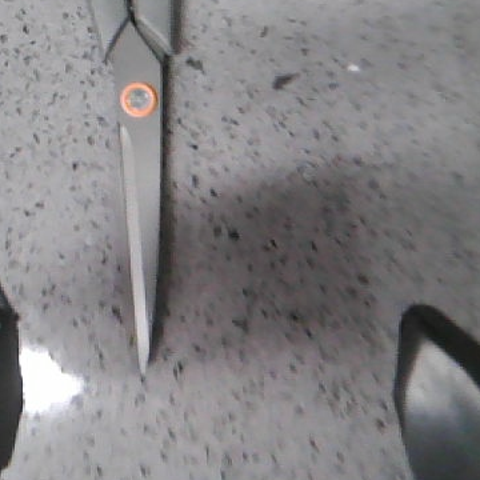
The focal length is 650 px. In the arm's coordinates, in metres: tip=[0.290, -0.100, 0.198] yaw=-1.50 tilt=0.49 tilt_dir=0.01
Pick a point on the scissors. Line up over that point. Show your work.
Scissors: pixel (138, 68)
Going straight down, the gripper lands at: (208, 310)
Gap right in the picture ≈ -0.021 m
Gap up in the picture ≈ 0.077 m
Picture right, in the arm's axes = (cos(yaw), sin(yaw)) = (cos(-1.50), sin(-1.50)) = (0.071, -0.997)
Picture up, in the arm's axes = (-sin(yaw), cos(yaw)) = (0.997, 0.071)
Move = gap right * picture right + gap up * picture up = -0.021 * (0.071, -0.997) + 0.077 * (0.997, 0.071) = (0.075, 0.026) m
Goal = tip + move = (0.290, -0.100) + (0.075, 0.026) = (0.365, -0.074) m
Distance to move = sqrt(0.075^2 + 0.026^2) = 0.079 m
Lined up already (within 0.02 m)? 0.079 >= 0.02, so no
